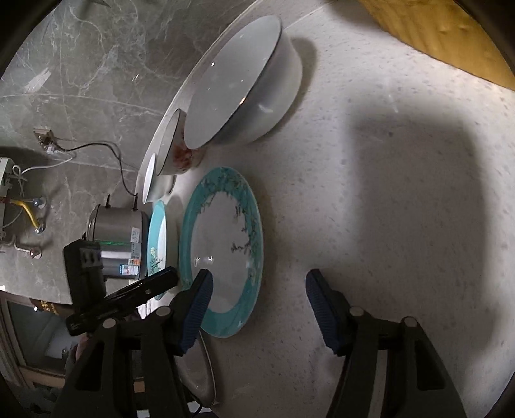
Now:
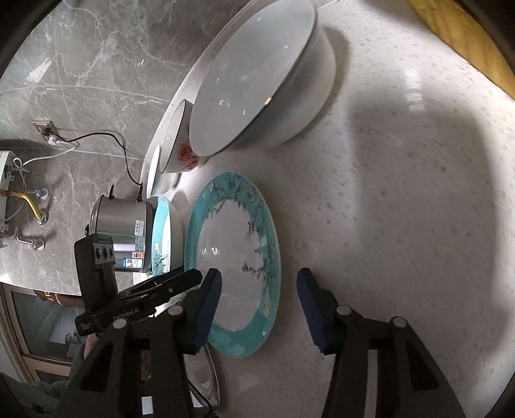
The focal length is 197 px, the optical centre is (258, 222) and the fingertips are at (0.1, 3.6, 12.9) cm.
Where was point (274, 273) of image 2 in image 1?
[258, 243]
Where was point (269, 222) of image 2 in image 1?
[252, 202]
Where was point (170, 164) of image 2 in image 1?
[165, 166]
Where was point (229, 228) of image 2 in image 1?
[219, 216]
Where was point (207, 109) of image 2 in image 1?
[200, 112]
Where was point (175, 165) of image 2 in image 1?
[170, 167]
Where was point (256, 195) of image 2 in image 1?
[240, 181]
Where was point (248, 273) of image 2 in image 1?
[236, 252]
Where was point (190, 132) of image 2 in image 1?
[184, 135]
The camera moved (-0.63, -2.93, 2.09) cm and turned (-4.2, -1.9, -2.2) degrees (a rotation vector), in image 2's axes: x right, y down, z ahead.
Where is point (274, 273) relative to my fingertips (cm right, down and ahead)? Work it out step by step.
Match in image 1: (258, 243)
Lens distortion: small
Corrected for the turn = (258, 243) rotated by (4.2, 1.9, 2.2) degrees = (264, 229)
Shift in y = 229 − 273 = -44 px
Pixels from centre = 229 − 222 = 7 px
Depth = (focal length × move down − pixels from centre × move ahead) ÷ shift = (197 × (-2.93) − 7 × 2.09) ÷ (-44) = (-577.21 − 14.63) ÷ (-44) = -591.84 ÷ (-44) = 13.5 cm
Right of the camera = (x − centre x) × depth ÷ focal length = (274 − 258) × 13.5 ÷ 197 = 1.1 cm
Down from the camera = (y − centre y) × depth ÷ focal length = (273 − 222) × 13.5 ÷ 197 = 3.5 cm
From the fingertips = (right, down, depth) − fingertips = (1.1, 3.5, 13.5) − (0.1, 3.6, 12.9) = (1.0, -0.1, 0.6) cm
Would the fingertips close on that exact spot? maybe
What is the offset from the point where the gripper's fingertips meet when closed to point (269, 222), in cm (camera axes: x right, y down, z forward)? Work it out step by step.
Match in image 1: (252, 202)
Lens distortion: small
Corrected for the turn = (252, 202) rotated by (4.2, 1.9, 2.2) degrees = (260, 187)
Shift in y = 187 − 222 = -35 px
Pixels from centre = 187 − 222 = -35 px
Depth = (focal length × move down − pixels from centre × move ahead) ÷ shift = (197 × (-2.93) − (-35) × 2.09) ÷ (-35) = (-577.21 − (-73.15)) ÷ (-35) = -504.06 ÷ (-35) = 14.4 cm
Right of the camera = (x − centre x) × depth ÷ focal length = (269 − 258) × 14.4 ÷ 197 = 0.8 cm
Down from the camera = (y − centre y) × depth ÷ focal length = (222 − 222) × 14.4 ÷ 197 = 0.0 cm
From the fingertips = (right, down, depth) − fingertips = (0.8, 0.0, 14.4) − (0.1, 3.6, 12.9) = (0.7, -3.6, 1.5) cm
Would the fingertips close on that exact spot? no
